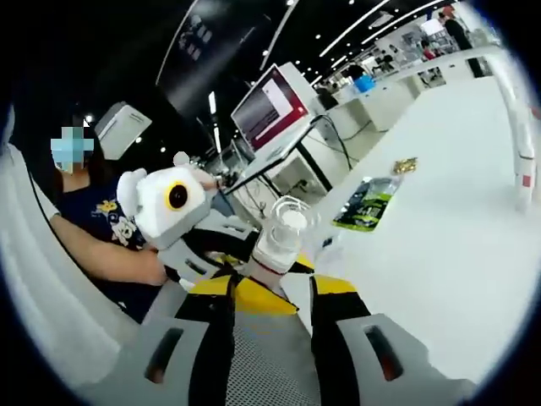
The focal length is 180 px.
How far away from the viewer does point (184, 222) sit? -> 16 centimetres.
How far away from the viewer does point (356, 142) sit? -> 292 centimetres.
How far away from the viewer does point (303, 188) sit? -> 232 centimetres.
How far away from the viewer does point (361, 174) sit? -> 43 centimetres.
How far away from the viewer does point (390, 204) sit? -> 28 centimetres.
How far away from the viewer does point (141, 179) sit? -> 15 centimetres.
